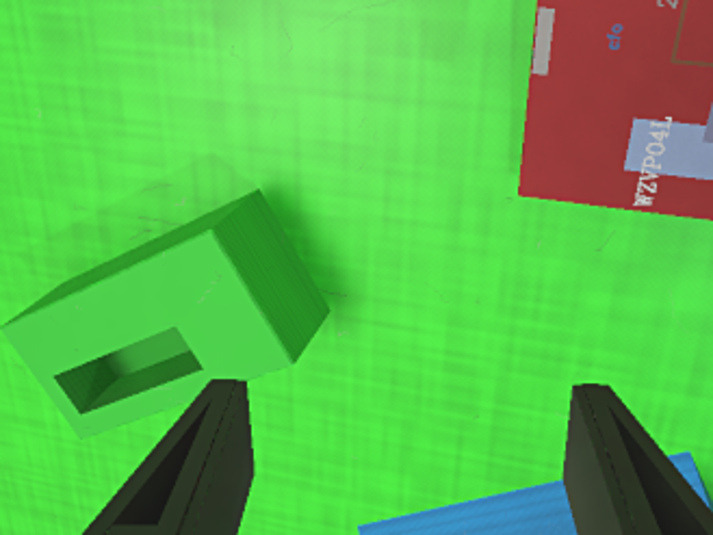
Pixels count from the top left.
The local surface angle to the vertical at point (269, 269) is 0°.
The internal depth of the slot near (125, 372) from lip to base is 1.7 cm.
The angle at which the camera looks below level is 59°.
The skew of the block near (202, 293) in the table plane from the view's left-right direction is 30°.
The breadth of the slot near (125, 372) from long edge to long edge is 1.3 cm.
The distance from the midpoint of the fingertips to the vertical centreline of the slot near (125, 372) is 10.0 cm.
